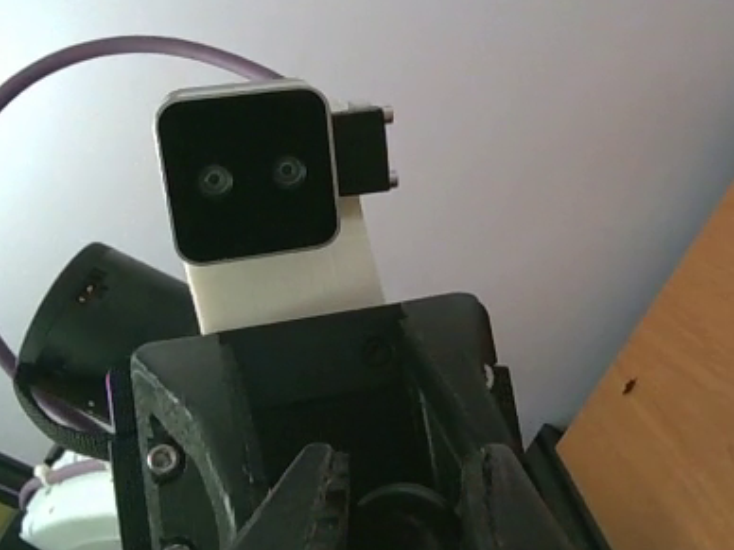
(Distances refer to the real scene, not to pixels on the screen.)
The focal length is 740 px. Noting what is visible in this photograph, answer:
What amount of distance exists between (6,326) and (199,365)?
652 mm

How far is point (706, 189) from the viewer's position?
687 mm

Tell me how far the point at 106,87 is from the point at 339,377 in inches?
22.66

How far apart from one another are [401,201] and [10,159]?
0.36 m

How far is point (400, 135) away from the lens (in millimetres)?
674

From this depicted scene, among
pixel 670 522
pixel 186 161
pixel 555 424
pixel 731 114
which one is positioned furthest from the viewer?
pixel 555 424

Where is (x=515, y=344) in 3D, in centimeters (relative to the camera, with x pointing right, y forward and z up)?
(14.7, 73.3, -6.8)

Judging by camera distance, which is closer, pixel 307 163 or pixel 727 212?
pixel 307 163

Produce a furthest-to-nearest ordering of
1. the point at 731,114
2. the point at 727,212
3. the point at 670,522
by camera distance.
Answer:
the point at 731,114 → the point at 727,212 → the point at 670,522

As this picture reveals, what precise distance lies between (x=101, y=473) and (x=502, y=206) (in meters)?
0.42

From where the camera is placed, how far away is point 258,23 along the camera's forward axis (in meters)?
0.65

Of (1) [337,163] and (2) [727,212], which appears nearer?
(1) [337,163]

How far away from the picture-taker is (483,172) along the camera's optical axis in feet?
2.24

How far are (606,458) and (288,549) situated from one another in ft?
1.98

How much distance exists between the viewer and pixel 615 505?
57.6 cm

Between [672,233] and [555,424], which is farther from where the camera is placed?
[555,424]

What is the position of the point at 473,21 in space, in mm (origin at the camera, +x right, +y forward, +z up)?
(96, 648, 228)

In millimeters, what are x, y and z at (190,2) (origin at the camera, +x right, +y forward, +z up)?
(-156, 642, 240)

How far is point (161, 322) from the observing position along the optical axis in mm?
260

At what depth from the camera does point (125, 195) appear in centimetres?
69.1

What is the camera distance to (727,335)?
54.5 cm

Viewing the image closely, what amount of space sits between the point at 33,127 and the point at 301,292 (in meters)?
0.58

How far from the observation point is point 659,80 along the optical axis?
2.170 ft
